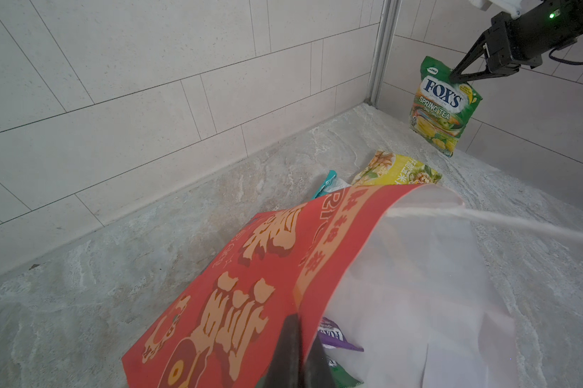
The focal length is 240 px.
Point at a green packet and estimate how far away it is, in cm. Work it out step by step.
Location: (444, 103)
Edges: (416, 94), (467, 121)
Size in pixels = √((467 − 416)² + (121 − 94)²) = 58 px
Real size ≈ 11.1 cm
Distance = focal length × real size / size in pixels = 240 × 11.1 / 58 = 45.9 cm
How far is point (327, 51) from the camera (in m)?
0.585
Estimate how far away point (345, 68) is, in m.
0.647
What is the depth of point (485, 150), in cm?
63.8
